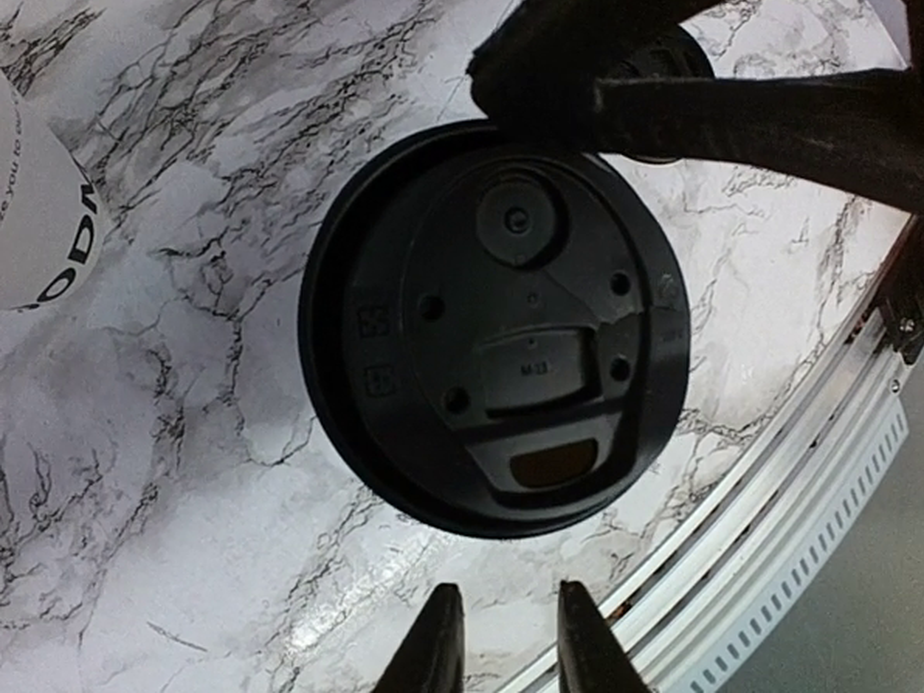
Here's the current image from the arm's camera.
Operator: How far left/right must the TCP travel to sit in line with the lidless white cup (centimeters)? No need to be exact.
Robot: 15cm left
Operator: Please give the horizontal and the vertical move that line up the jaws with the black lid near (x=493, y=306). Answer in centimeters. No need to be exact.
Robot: 0cm left and 5cm up
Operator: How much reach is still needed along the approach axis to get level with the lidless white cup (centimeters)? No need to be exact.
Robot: approximately 6cm
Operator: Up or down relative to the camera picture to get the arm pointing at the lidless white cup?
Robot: up
